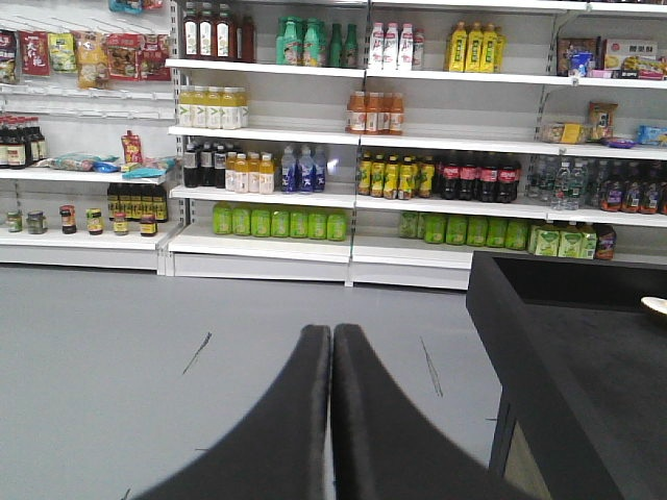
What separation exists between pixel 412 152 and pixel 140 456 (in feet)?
6.012

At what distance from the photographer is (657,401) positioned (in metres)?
0.593

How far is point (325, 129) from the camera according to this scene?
106.07 inches

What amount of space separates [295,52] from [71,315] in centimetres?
146.2

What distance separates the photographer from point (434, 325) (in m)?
2.196

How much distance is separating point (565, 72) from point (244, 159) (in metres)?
1.547

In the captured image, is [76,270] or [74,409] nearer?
[74,409]

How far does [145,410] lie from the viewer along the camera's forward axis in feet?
5.201

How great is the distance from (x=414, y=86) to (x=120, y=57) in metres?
1.467

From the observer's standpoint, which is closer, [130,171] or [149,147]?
[130,171]

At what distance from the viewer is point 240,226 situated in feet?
8.682

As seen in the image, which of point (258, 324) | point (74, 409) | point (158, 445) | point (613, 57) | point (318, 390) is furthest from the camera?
point (613, 57)

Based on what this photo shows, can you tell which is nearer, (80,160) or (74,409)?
(74,409)

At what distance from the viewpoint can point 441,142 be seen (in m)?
2.391

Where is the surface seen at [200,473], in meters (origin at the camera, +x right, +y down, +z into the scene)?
(-0.015, 0.029, 0.063)

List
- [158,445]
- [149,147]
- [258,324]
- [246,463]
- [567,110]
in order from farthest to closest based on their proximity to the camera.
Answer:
[149,147] → [567,110] → [258,324] → [158,445] → [246,463]

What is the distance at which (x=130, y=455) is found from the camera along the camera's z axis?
1.407 m

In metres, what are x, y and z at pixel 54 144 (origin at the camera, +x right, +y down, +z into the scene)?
(-1.474, -0.484, 2.815)

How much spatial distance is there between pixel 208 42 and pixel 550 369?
2.159m

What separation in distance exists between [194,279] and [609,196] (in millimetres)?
2005

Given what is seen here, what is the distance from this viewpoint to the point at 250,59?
8.256 feet

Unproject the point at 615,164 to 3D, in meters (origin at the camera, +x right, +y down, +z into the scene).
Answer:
(1.369, -0.334, 2.480)

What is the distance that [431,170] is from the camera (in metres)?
2.511
